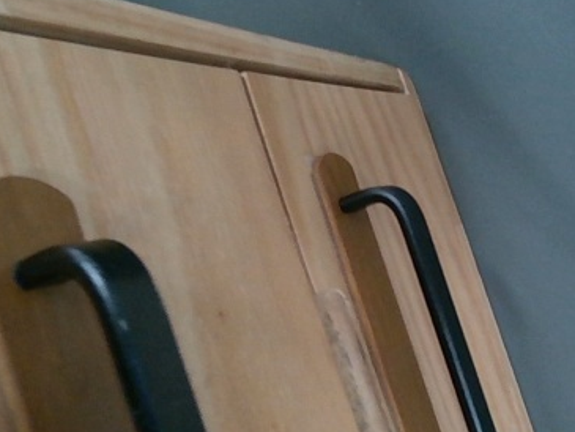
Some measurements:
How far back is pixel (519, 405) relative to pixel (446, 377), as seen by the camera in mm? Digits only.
63
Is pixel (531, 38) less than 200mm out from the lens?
Nope
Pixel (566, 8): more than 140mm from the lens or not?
Yep
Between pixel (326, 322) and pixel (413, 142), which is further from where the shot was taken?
pixel (413, 142)
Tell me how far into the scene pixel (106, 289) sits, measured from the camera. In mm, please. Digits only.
131
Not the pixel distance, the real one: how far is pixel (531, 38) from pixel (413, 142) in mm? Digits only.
88
